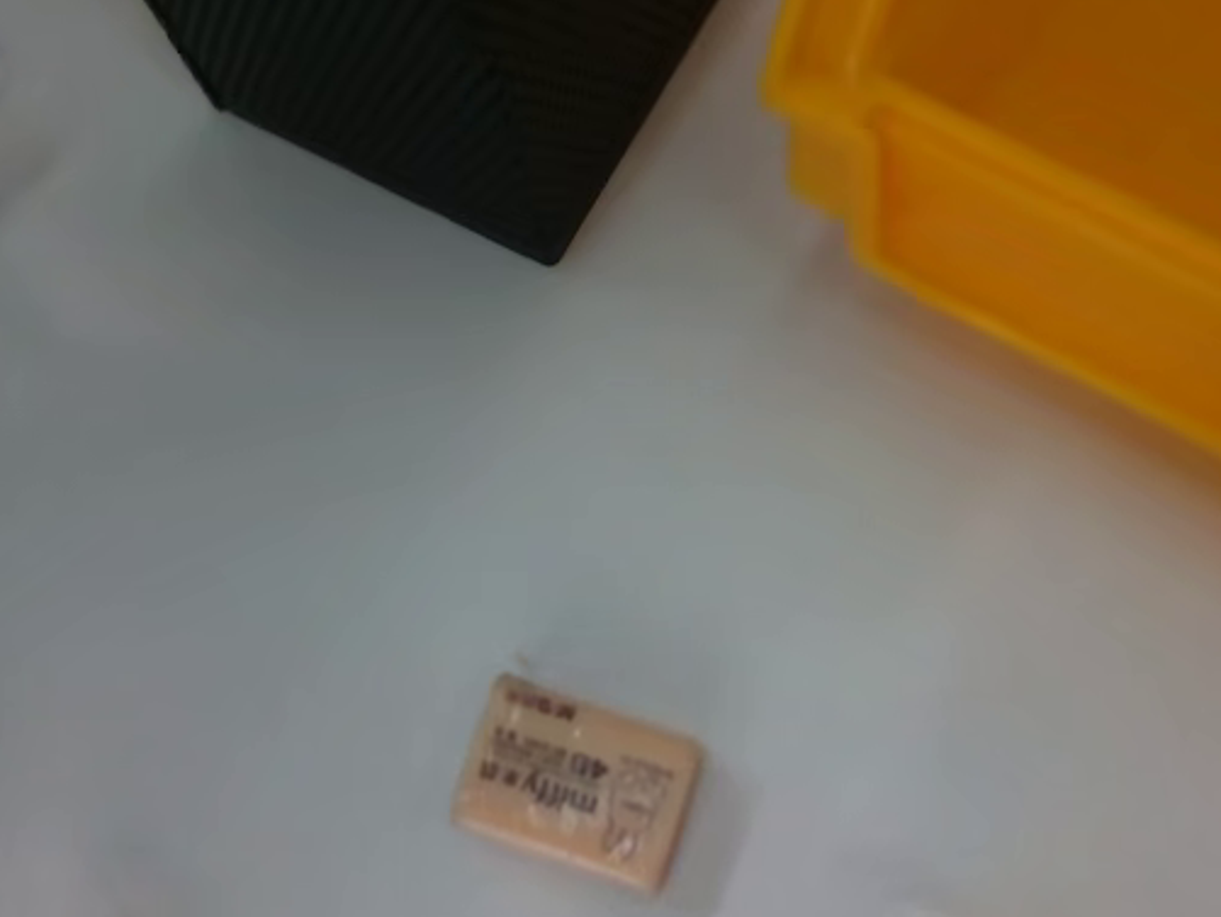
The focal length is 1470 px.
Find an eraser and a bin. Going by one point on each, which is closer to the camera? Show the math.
Eraser: at (575, 782), depth ≈ 21.2 cm
Bin: at (1093, 190), depth ≈ 17.5 cm
Comparison: 17.5 < 21.2
Answer: bin
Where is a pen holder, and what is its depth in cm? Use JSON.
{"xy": [439, 23], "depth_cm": 19.7}
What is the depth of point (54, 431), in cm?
24.8
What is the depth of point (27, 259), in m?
0.260
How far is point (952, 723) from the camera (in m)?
0.221
